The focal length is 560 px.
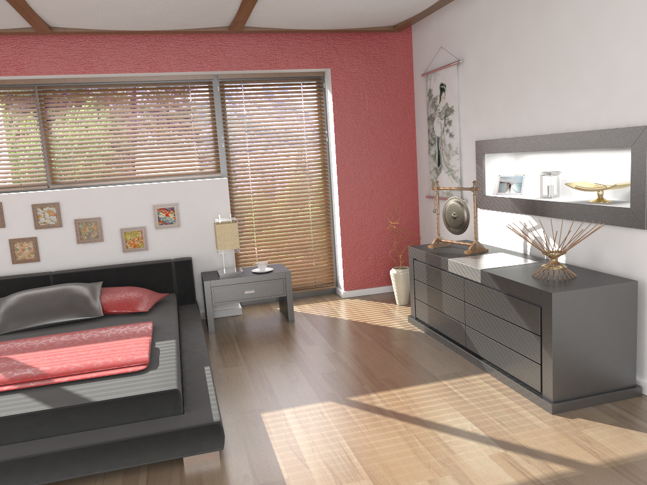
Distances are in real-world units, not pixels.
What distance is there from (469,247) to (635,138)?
4.91ft

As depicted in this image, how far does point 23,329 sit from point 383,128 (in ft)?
11.0

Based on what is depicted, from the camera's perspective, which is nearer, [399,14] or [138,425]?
[138,425]

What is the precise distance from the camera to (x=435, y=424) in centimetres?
273

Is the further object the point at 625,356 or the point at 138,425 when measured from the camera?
the point at 625,356

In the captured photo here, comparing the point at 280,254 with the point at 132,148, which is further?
the point at 280,254

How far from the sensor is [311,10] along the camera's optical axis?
152 inches

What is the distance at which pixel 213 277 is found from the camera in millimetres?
4515

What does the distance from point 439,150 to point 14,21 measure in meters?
3.34

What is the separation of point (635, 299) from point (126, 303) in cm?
319

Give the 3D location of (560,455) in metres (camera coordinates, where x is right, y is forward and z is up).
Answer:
(1.01, 2.39, -0.91)

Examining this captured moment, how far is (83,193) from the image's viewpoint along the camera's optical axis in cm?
449

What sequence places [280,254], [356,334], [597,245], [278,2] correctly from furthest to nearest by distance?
[280,254] > [356,334] > [278,2] > [597,245]

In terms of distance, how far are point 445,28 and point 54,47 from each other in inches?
122

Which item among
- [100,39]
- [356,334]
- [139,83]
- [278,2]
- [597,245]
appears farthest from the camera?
[139,83]

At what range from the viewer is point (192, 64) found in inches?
184

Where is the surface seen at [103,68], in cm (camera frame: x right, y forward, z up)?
(-177, 451, 140)

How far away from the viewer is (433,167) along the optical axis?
16.2 ft

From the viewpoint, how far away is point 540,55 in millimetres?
3444

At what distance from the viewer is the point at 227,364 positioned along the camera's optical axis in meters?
3.73

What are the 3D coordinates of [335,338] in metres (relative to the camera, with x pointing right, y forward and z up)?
(0.09, 4.11, -0.71)

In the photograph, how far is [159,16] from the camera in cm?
375

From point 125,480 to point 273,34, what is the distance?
3.73 m
